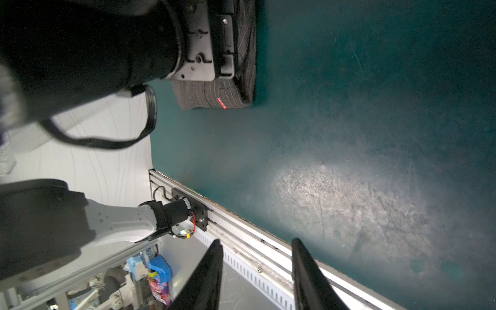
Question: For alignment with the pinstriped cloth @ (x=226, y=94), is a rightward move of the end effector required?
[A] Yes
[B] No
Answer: B

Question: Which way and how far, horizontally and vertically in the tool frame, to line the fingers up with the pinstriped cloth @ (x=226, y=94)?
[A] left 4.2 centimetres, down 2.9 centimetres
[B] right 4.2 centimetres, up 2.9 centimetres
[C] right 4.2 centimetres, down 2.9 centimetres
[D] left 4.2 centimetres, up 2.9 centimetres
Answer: D

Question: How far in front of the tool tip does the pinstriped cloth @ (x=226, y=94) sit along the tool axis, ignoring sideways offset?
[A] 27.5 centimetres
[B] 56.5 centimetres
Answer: A

